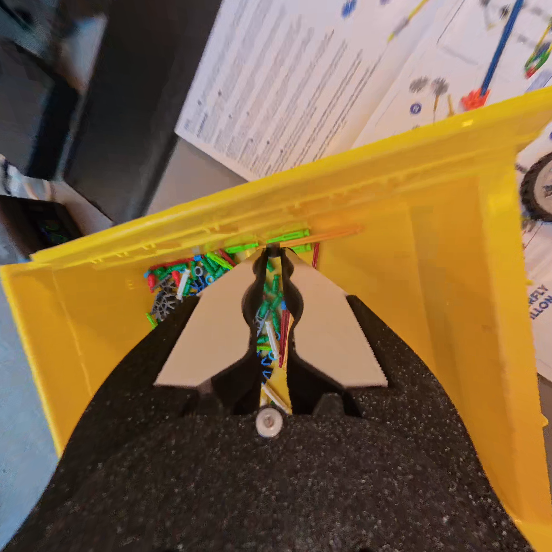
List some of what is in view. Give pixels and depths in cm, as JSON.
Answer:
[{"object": "yellow bin", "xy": [418, 268], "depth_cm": 16.9}, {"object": "orange rod", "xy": [328, 234], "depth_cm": 17.8}]

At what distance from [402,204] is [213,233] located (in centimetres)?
13.0

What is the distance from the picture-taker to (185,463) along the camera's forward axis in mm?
46

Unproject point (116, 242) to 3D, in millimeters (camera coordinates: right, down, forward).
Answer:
(-89, -19, 130)

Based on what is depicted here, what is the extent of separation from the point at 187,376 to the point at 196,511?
0.101 feet

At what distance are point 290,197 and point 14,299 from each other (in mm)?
189

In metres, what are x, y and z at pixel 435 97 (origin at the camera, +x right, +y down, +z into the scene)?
(0.104, -0.117, 0.151)

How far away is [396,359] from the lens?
7.1 cm

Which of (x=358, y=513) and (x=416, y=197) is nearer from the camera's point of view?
(x=358, y=513)

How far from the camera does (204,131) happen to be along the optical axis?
0.198 metres

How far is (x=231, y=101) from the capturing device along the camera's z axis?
0.615 ft

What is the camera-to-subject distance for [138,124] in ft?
0.716

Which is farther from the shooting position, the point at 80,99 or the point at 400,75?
the point at 80,99

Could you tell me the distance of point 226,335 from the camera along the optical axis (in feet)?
0.257

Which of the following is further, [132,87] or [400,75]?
[132,87]

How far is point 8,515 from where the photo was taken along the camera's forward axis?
1.872m

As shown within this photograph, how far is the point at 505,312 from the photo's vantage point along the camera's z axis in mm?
117

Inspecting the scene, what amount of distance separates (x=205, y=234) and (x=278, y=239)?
62 mm
